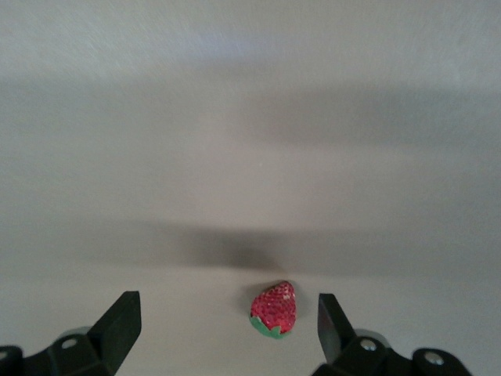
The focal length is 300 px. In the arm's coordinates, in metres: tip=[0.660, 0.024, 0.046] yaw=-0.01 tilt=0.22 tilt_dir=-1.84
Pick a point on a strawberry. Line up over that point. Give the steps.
Strawberry: at (274, 309)
Going straight down, the gripper lands at: (239, 254)
Gap right in the picture ≈ 0.024 m
Gap up in the picture ≈ -0.029 m
Picture right, in the arm's axes = (cos(yaw), sin(yaw)) = (cos(-0.01), sin(-0.01)) = (1.000, -0.010)
Picture up, in the arm's axes = (-sin(yaw), cos(yaw)) = (0.010, 1.000)
Move = gap right × picture right + gap up × picture up = 0.024 × (1.000, -0.010) + (-0.029) × (0.010, 1.000) = (0.024, -0.029) m
New position = tip + move = (0.660, 0.024) + (0.024, -0.029) = (0.684, -0.005) m
Length of the move = √(0.024² + (-0.029)²) = 0.038 m
Already lined up (within 0.02 m)? 0.038 ≥ 0.02, so no
